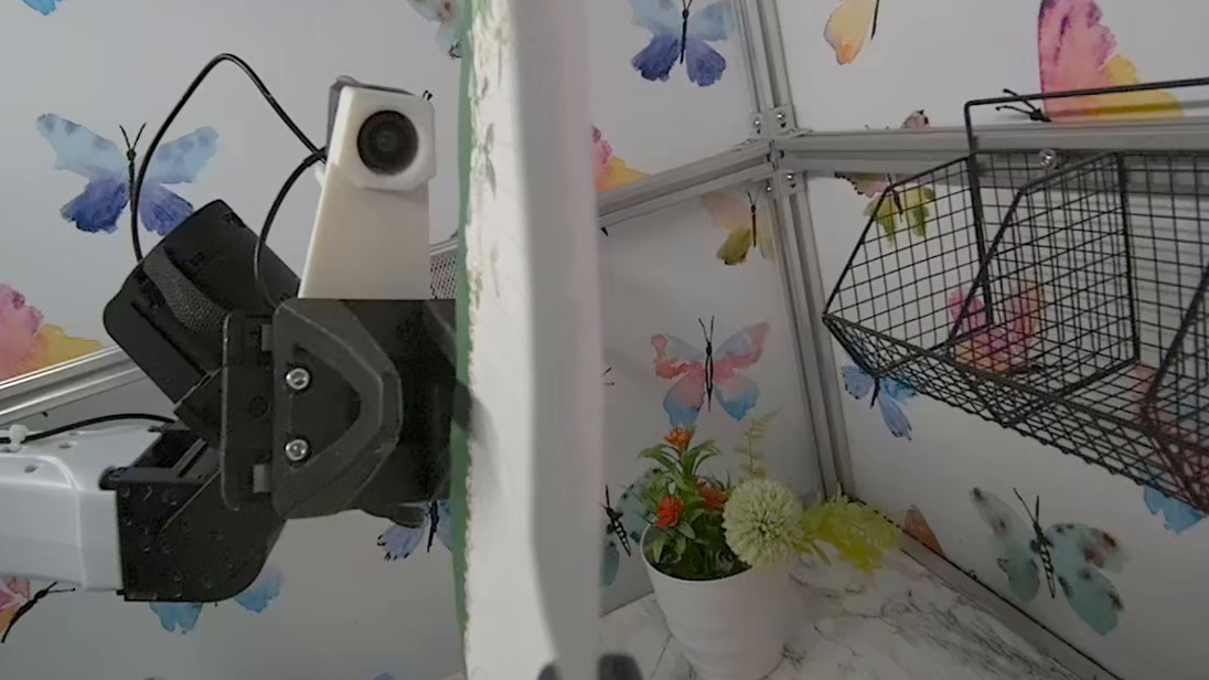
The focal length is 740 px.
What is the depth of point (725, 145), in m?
0.791
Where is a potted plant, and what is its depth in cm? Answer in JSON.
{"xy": [728, 530], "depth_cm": 59.6}
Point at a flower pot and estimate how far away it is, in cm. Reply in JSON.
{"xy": [728, 617], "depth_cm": 61.1}
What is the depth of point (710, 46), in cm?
77.4
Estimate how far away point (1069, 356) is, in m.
0.507
